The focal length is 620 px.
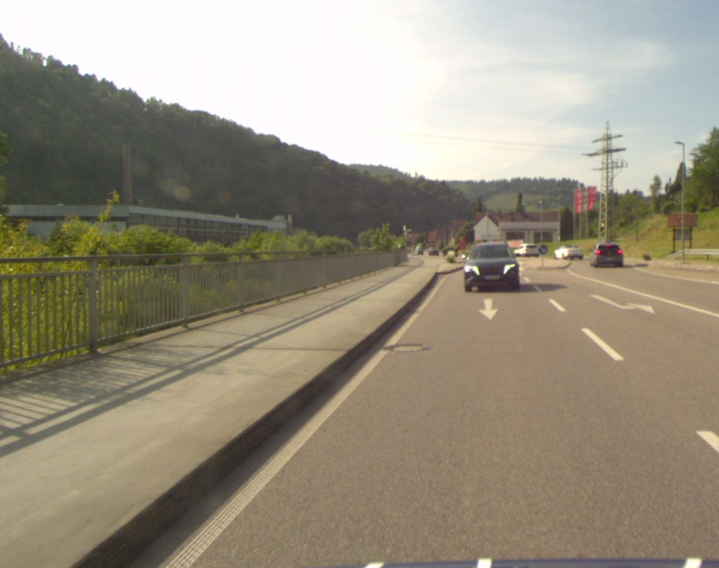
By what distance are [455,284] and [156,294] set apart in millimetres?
17000

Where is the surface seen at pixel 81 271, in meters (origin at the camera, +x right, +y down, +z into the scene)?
(-3.13, -0.17, 8.19)

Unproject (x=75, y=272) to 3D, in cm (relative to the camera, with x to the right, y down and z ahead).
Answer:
(-316, -17, 811)

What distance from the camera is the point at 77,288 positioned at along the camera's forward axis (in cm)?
823

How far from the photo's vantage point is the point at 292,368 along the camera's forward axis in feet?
26.7

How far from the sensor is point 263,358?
877 centimetres

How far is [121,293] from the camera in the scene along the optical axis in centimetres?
909

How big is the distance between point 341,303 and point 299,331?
4923mm

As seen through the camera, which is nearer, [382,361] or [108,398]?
[108,398]

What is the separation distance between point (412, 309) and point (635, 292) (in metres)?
7.20

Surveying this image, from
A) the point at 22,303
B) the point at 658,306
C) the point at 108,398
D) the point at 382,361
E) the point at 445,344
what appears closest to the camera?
the point at 108,398

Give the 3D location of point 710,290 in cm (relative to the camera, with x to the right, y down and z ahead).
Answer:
(1088, 25, 1730)

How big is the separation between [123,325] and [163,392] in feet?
8.06

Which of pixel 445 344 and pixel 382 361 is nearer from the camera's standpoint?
pixel 382 361

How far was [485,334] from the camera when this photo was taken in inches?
445

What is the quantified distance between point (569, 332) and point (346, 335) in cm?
398

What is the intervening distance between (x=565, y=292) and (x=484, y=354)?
1061 cm

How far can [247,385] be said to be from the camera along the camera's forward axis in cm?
731

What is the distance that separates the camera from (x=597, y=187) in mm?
73446

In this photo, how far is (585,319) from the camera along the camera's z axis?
12.5 m

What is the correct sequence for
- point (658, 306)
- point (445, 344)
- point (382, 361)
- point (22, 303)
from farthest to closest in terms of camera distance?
point (658, 306), point (445, 344), point (382, 361), point (22, 303)

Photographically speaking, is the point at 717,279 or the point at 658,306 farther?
the point at 717,279

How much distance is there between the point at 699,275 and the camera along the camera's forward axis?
78.8 ft
